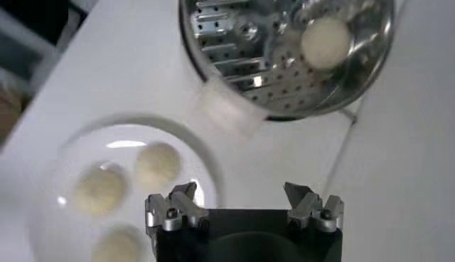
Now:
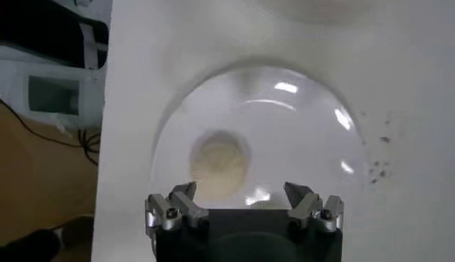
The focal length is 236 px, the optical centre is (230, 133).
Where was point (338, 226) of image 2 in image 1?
on the gripper
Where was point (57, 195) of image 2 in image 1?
out of view
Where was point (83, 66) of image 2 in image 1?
[55, 44]
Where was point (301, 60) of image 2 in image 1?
[201, 135]
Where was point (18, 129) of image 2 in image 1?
out of view
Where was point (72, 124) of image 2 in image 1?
[18, 87]
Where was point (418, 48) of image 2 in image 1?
[290, 160]
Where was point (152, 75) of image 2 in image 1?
[81, 98]
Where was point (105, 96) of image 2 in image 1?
[33, 98]
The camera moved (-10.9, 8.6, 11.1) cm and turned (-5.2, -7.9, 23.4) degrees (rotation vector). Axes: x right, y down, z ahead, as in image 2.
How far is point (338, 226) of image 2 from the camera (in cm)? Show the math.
Match in image 1: it moves with the camera, so can't triangulate
Estimated depth: about 15.0 cm
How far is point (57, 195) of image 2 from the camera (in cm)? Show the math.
Match in image 1: out of view, so can't triangulate
Estimated depth: about 104.6 cm
